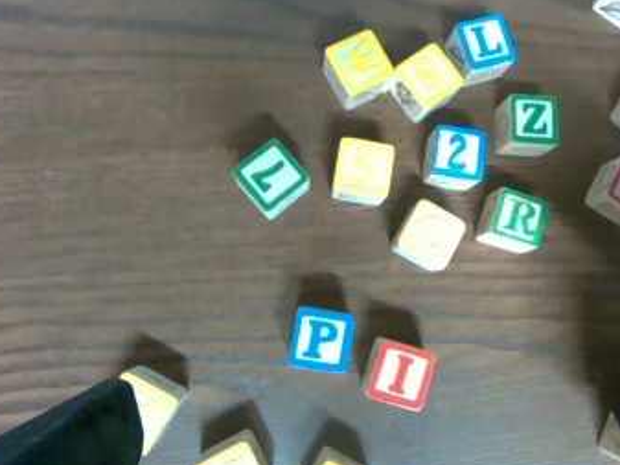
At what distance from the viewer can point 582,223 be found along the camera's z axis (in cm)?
35.6

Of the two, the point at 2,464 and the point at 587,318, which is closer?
the point at 2,464

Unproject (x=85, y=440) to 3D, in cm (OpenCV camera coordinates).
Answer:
(-3.0, 2.9, 9.1)

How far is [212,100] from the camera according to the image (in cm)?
36.1

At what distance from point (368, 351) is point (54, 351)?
0.166 metres

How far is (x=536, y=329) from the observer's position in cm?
34.8

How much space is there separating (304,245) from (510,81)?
6.58 inches

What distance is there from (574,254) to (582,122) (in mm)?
87

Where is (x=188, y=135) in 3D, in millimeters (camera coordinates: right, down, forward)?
(-68, -56, 359)

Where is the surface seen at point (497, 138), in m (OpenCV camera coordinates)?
(0.115, -0.058, 0.353)

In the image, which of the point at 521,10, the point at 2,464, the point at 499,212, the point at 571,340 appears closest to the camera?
the point at 2,464

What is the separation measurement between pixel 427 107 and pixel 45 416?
28.3cm

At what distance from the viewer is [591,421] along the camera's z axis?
0.343m

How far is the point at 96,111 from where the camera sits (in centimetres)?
36.0

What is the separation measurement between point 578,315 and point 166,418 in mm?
239

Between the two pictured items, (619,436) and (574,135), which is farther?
(574,135)

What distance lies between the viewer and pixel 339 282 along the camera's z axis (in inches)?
13.80

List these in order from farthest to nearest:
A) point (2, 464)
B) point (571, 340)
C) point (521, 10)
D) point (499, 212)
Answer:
point (521, 10) → point (571, 340) → point (499, 212) → point (2, 464)

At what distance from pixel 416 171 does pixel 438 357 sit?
11.1 centimetres

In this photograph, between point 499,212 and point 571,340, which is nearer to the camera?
point 499,212

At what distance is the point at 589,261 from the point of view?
353 millimetres

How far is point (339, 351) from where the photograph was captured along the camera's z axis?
0.316 meters

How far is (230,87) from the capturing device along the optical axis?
362 millimetres
